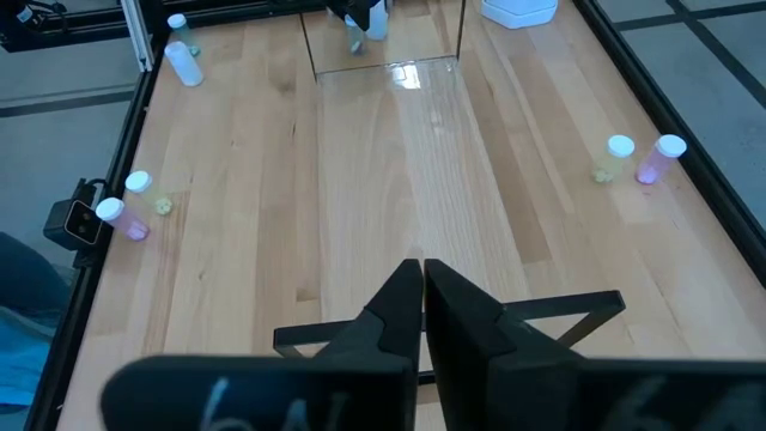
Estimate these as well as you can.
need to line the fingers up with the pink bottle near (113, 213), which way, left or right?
For the pink bottle near (113, 213), it's left.
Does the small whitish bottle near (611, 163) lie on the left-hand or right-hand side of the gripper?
My answer: right.
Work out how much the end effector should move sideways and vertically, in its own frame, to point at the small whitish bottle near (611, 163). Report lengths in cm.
It's 25.0 cm right and 4.7 cm down in the gripper's frame.
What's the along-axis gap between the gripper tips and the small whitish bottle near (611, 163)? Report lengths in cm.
About 33.7 cm, forward only.
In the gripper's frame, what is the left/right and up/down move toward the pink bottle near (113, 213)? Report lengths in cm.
To center the pink bottle near (113, 213) on the tool axis, the gripper moves 31.2 cm left and 9.7 cm down.
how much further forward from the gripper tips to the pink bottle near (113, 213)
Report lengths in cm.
30.3 cm forward.
